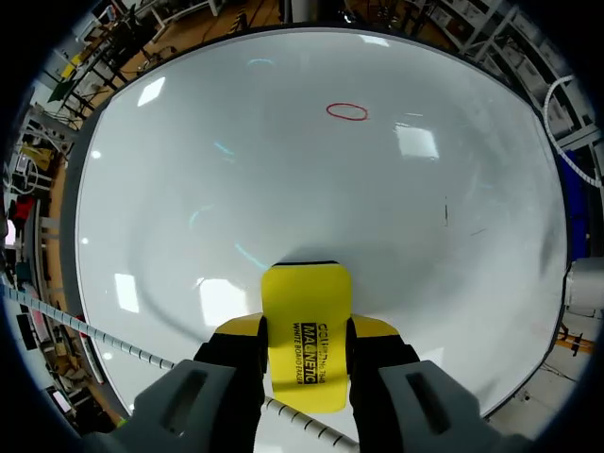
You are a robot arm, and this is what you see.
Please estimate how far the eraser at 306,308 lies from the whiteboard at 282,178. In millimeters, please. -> Around 86 millimeters.
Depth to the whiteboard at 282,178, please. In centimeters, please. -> Around 13 centimeters.
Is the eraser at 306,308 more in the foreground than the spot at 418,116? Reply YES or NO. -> YES.
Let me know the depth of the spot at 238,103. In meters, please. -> Around 0.14 meters.
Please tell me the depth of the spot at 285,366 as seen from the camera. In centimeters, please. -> Around 9 centimeters.
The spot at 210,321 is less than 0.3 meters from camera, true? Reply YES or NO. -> YES.
